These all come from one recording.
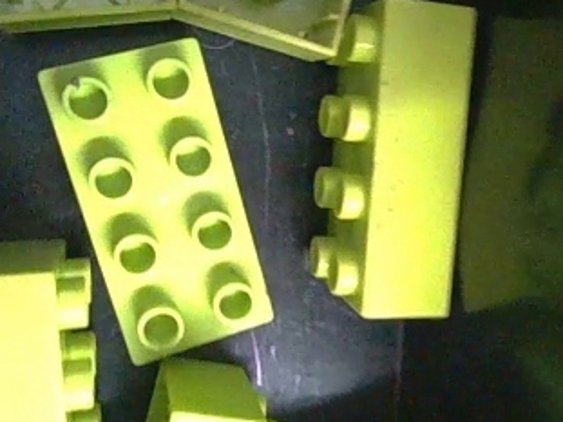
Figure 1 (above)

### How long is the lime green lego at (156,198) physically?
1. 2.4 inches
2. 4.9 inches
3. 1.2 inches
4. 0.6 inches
1

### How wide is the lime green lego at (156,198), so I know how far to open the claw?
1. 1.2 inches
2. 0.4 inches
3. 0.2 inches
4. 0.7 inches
1

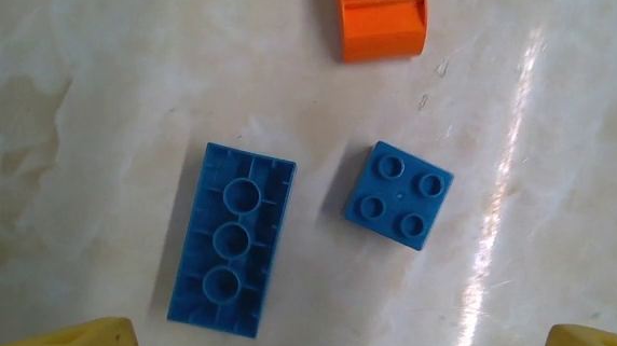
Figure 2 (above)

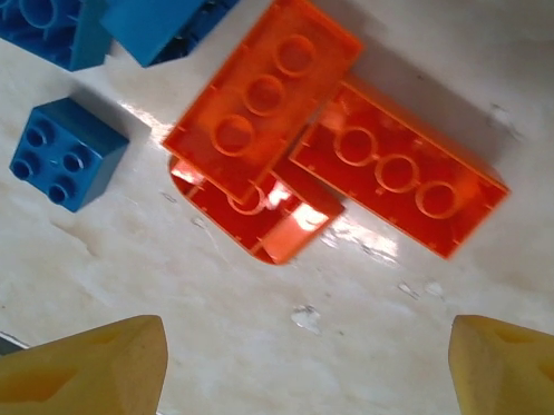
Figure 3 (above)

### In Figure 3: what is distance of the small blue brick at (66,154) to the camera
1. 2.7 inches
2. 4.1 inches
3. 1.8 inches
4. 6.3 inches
4

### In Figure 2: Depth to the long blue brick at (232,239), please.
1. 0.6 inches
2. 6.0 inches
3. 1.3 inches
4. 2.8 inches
2

